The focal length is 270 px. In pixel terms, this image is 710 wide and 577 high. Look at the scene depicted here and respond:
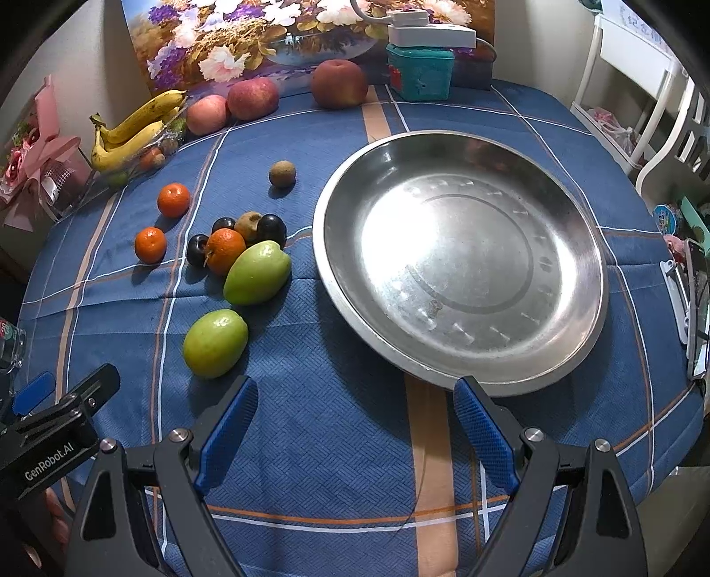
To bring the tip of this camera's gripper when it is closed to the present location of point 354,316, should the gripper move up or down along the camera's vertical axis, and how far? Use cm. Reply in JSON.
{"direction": "up", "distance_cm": 3.0}

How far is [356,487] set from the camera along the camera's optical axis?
139 millimetres

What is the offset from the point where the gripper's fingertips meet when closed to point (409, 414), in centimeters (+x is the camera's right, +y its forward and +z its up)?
(3.3, 2.5, -3.0)

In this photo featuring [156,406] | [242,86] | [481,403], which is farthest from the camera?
[242,86]

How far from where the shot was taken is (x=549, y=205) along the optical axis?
191 mm

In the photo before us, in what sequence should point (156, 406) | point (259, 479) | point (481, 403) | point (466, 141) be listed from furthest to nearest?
point (466, 141), point (156, 406), point (259, 479), point (481, 403)

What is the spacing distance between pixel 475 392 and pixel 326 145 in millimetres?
270

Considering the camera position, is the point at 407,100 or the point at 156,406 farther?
the point at 407,100

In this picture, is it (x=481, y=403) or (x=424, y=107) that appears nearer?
(x=481, y=403)

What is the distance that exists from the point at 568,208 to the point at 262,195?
0.946ft

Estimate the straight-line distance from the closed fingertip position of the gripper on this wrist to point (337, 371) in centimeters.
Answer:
4.2

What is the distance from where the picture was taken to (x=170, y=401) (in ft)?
0.550

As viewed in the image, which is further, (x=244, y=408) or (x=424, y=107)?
(x=424, y=107)

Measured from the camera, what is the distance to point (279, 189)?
239mm

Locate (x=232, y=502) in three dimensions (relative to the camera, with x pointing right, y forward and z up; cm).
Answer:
(-8.3, 13.6, -13.4)

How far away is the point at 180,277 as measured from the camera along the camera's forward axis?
21.2 centimetres

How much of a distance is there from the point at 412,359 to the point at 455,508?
4.09 inches

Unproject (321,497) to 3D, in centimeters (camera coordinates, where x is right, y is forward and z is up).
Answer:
(-2.0, 13.7, -11.8)

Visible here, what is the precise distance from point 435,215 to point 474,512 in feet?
0.736

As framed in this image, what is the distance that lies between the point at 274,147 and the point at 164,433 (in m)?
0.308

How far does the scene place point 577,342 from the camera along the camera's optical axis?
13.3 centimetres

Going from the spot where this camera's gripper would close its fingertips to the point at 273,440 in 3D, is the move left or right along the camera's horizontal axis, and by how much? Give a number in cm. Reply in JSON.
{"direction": "left", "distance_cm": 5.2}

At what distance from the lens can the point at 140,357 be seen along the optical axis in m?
0.185

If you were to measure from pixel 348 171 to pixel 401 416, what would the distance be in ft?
0.596

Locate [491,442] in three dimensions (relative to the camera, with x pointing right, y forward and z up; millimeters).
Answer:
(45, 72, -45)

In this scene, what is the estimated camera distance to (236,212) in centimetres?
23.3

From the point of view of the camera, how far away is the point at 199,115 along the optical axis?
27.7 centimetres
